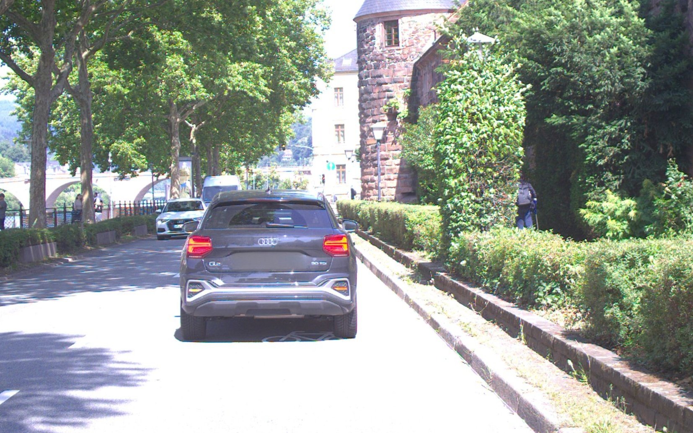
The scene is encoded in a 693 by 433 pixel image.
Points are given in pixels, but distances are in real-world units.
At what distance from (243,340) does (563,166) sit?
19.7 m

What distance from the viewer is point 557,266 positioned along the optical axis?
13.3 metres

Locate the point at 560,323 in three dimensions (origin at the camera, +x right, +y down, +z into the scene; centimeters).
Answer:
(183, 91, 1228)

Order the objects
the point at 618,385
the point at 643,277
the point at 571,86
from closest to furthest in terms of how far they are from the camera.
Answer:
the point at 618,385 → the point at 643,277 → the point at 571,86

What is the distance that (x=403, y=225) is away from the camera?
108ft

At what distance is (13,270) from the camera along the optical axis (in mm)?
28867

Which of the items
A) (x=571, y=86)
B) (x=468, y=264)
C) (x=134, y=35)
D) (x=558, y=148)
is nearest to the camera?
(x=468, y=264)

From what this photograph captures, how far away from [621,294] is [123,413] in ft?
12.1

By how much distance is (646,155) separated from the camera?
29185 millimetres

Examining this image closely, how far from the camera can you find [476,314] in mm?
15494

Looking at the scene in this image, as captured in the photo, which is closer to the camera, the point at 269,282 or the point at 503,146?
the point at 269,282

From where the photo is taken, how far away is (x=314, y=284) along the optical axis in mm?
13549

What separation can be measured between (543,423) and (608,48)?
68.6 ft

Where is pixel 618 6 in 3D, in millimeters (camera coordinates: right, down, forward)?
(5721, -4379, 30203)

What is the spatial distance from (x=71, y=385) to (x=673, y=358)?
15.5 feet

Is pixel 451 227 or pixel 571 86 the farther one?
pixel 571 86

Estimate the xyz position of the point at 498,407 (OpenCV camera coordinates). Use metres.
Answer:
(1.05, 1.31, 9.93)

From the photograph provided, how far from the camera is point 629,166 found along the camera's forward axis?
3032 cm

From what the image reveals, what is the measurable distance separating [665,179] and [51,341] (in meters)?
17.4

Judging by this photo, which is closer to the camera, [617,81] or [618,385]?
[618,385]

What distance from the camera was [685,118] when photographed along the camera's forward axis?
96.1ft

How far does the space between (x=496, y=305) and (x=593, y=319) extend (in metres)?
4.36

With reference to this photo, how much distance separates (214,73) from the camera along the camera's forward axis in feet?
257
